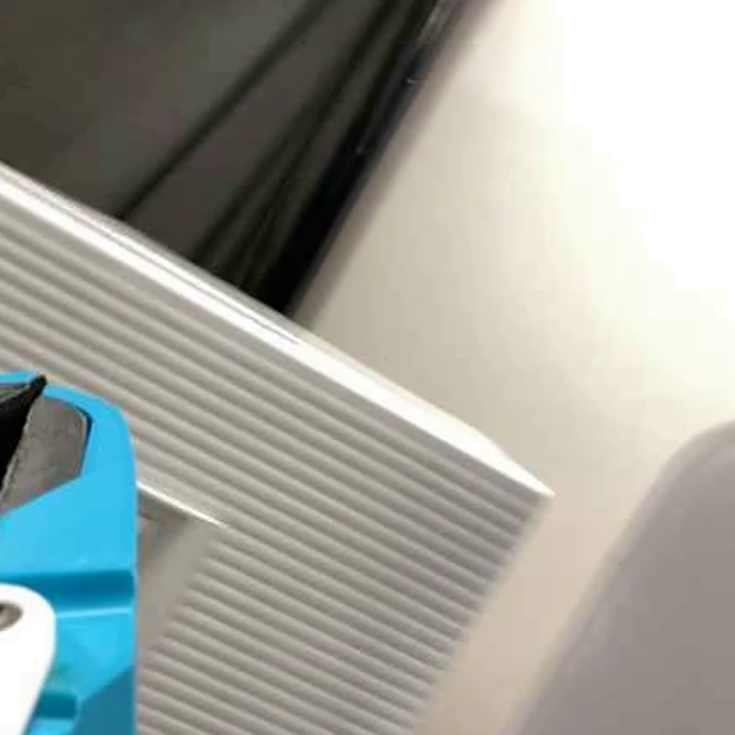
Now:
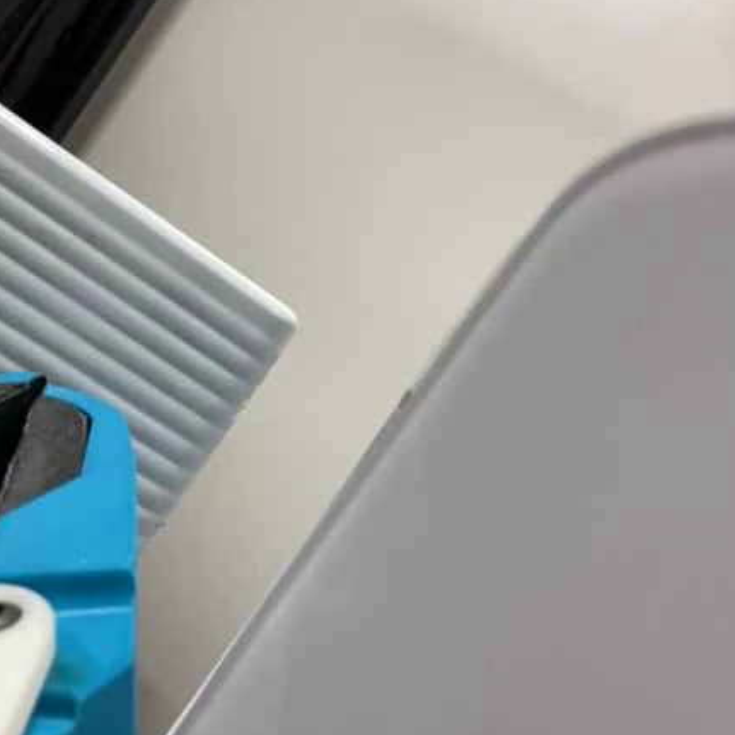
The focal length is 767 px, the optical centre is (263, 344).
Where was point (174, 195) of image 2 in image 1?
[394, 354]
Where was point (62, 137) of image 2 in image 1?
[295, 310]
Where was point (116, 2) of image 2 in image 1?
[333, 197]
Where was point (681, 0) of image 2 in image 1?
out of view
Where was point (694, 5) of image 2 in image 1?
out of view
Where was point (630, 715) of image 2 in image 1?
out of view
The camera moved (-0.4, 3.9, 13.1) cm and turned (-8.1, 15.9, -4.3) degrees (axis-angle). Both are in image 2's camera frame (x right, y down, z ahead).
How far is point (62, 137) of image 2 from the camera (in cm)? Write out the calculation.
Same point in image 1: (295, 310)
Lens distortion: small
Corrected for the turn = (295, 310) rotated by (8.1, -15.9, 4.3) degrees = (84, 191)
Disparity in y = 191 − 137 = 54 px
Pixels from centre = 191 − 344 = -153 px
Depth = (focal length × move down − pixels from centre × move ahead) / disparity = (767 × 3.9 − (-153) × 13.1) / 54 = (2991.3 − (-2004.3)) / 54 = 4995.6 / 54 = 92.5 cm
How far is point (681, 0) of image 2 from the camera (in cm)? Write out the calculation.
Same point in image 1: out of view, so can't triangulate
Estimated depth ≈ 70.0 cm
